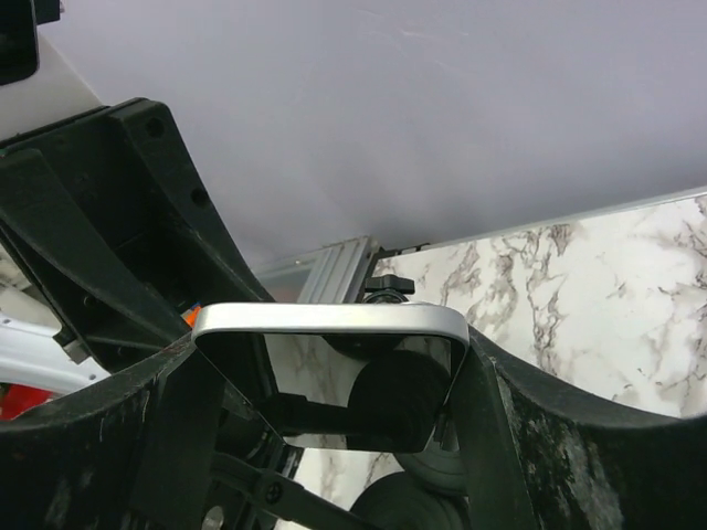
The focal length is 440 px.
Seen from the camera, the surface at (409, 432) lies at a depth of 156 millimetres.
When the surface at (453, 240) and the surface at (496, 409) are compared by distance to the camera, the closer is the surface at (496, 409).
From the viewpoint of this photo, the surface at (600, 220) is 389 millimetres away.
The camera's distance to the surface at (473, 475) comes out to 111 millimetres.
